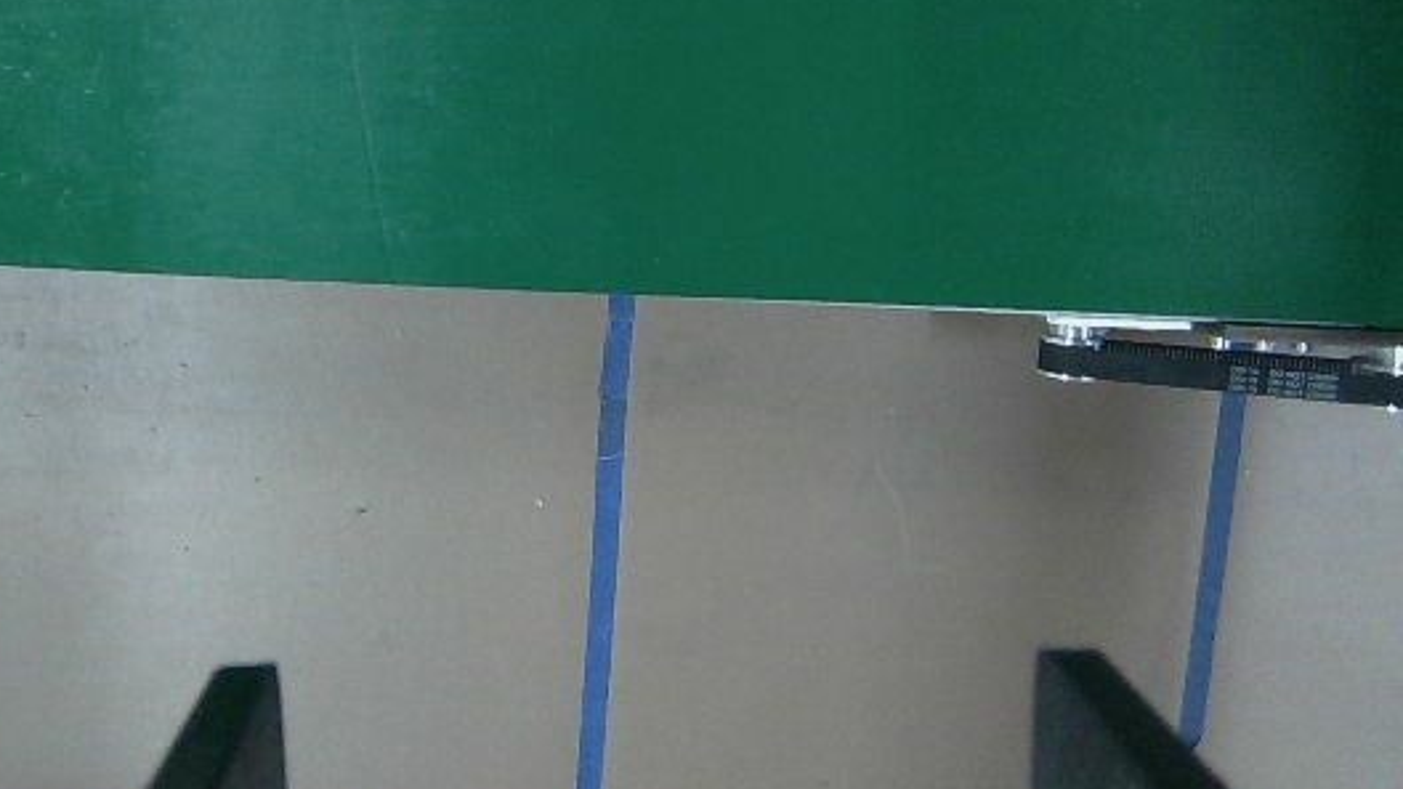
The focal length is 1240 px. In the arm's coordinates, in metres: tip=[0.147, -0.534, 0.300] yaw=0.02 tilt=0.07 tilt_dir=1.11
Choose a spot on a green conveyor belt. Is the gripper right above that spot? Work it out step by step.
Green conveyor belt: at (41, 22)
Spot straight below the gripper: (568, 349)
Offset right in the image ≈ -0.160 m
Offset up in the image ≈ 0.115 m
Image right, in the arm's axes = (cos(yaw), sin(yaw)) = (cos(0.02), sin(0.02)) = (1.000, 0.020)
Image up, in the arm's axes = (-sin(yaw), cos(yaw)) = (-0.020, 1.000)
Move = offset right * image right + offset up * image up = -0.160 * (1.000, 0.020) + 0.115 * (-0.020, 1.000) = (-0.162, 0.112) m
Goal = tip + move = (0.147, -0.534) + (-0.162, 0.112) = (-0.015, -0.422) m
Distance to move = sqrt((-0.162)^2 + 0.112^2) = 0.197 m
Lined up (within 0.02 m)? 0.197 >= 0.02, so no
